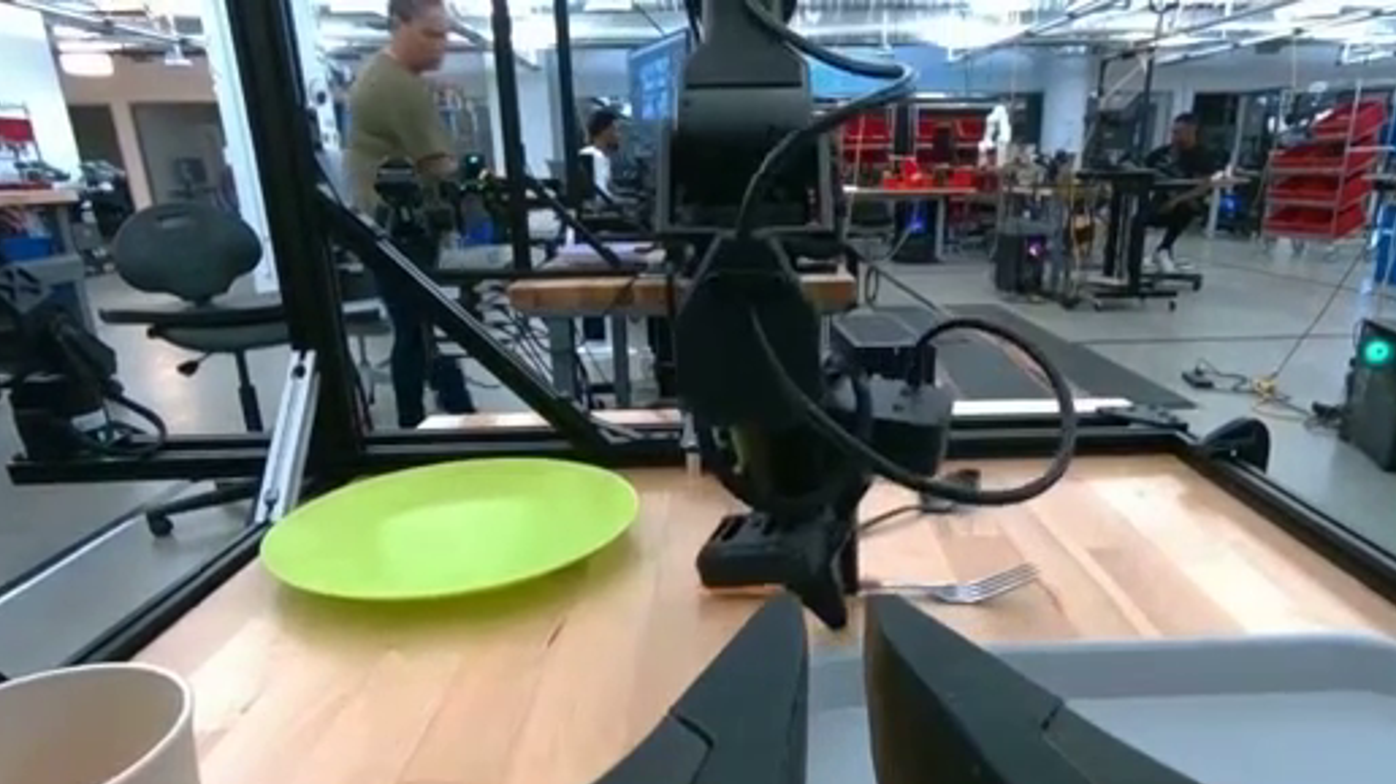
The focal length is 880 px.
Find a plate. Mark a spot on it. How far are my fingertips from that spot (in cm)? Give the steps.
Where the fingertips would meet: pixel (845, 633), depth ≈ 10.9 cm
Plate: pixel (467, 527), depth ≈ 63.4 cm
Forward = object depth − fingertip depth = 63.4 − 10.9 = 52.5 cm
Right of the fingertips ≈ -22.2 cm
Down from the fingertips ≈ 1.3 cm
Straight-line distance = √(forward² + right² + down²) = √(52.5² + (-22.2)² + 1.3²) = 57.0 cm
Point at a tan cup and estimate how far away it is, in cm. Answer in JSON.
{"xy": [50, 763], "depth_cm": 25.3}
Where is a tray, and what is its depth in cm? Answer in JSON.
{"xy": [1326, 728], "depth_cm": 39.2}
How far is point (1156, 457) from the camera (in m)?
0.76
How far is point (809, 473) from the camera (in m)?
0.39
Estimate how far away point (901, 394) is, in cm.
43.3
